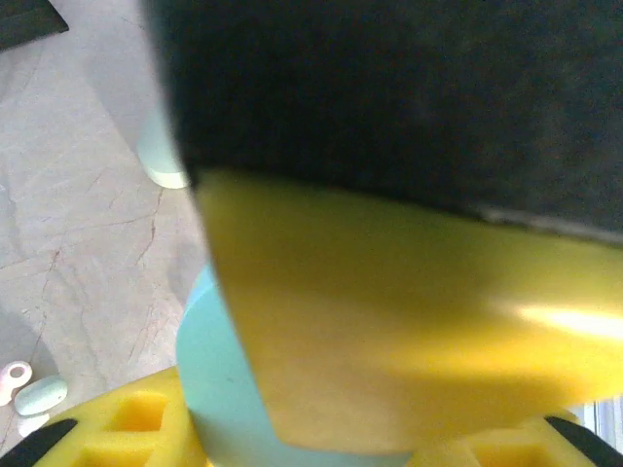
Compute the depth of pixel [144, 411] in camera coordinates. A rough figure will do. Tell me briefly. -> Roughly 0.07m from the viewpoint.
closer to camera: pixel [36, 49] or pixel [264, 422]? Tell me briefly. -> Closer: pixel [264, 422]
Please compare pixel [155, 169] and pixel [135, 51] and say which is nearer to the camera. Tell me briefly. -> The nearer one is pixel [155, 169].
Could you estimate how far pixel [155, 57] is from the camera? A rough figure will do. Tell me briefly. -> Around 0.28m.
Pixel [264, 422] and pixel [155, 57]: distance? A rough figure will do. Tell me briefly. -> Close to 0.30m.
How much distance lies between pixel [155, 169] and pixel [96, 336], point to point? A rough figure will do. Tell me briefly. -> The distance is about 0.10m.
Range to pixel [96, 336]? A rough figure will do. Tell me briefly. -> Depth: 0.21m.
